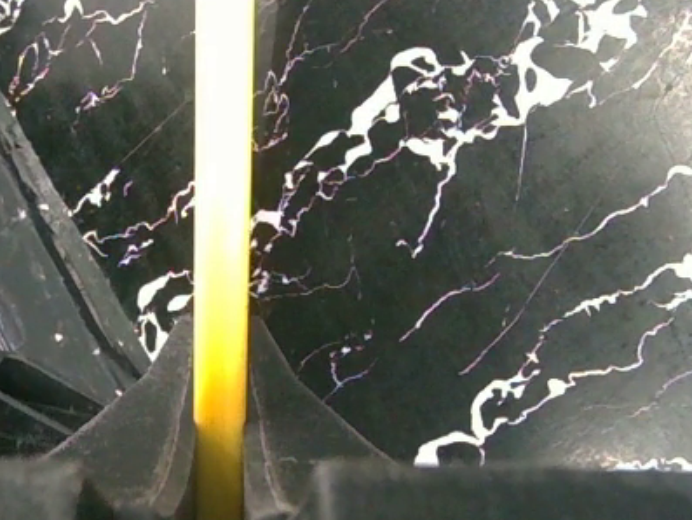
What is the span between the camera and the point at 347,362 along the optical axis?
364 millimetres

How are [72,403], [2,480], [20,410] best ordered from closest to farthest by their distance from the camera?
1. [2,480]
2. [20,410]
3. [72,403]

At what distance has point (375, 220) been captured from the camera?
351mm

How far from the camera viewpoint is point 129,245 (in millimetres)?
405

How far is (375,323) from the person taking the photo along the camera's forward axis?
35.7 cm

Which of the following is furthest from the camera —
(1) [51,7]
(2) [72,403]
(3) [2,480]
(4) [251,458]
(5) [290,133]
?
(1) [51,7]

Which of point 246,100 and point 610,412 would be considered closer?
point 246,100

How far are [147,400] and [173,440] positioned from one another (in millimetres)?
14

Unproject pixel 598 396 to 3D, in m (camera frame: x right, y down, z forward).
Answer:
(0.100, 0.055, 0.324)

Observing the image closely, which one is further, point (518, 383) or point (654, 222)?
point (518, 383)

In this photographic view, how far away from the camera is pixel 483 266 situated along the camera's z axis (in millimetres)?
335

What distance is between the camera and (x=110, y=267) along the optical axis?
0.41m

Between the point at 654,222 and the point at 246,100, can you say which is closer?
the point at 246,100

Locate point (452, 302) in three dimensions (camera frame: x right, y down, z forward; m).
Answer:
(0.045, 0.018, 0.342)

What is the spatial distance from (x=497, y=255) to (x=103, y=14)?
0.800 ft

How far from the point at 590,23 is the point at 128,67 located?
0.23 metres

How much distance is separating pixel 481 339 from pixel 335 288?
0.230ft

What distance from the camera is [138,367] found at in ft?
1.36

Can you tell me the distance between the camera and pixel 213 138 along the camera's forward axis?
0.265 feet

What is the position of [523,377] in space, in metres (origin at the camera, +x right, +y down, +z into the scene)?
(0.073, 0.049, 0.335)

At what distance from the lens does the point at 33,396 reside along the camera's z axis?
0.24 m

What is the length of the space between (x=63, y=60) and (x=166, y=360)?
1.147ft

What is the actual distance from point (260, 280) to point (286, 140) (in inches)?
2.77
